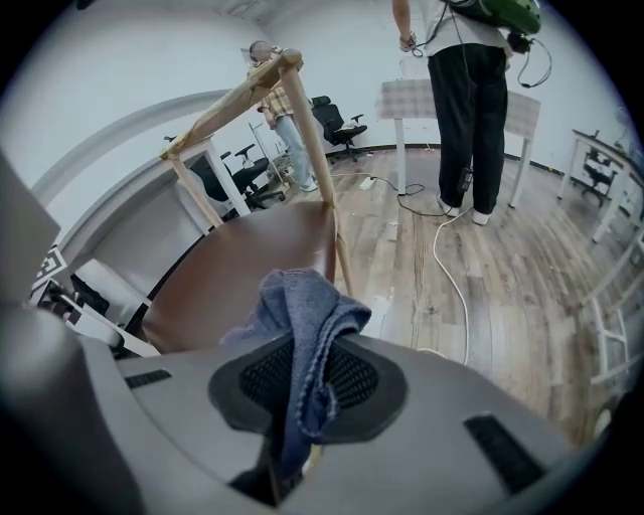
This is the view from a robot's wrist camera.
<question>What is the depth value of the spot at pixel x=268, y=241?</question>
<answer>24.7 cm or so.</answer>
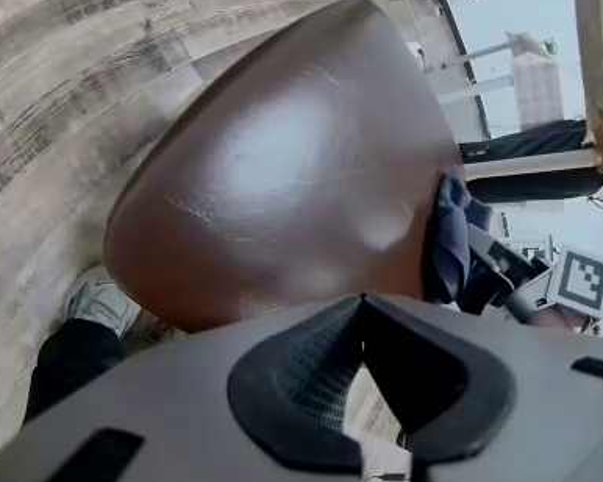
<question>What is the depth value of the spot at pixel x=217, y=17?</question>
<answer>42.6 cm or so.</answer>
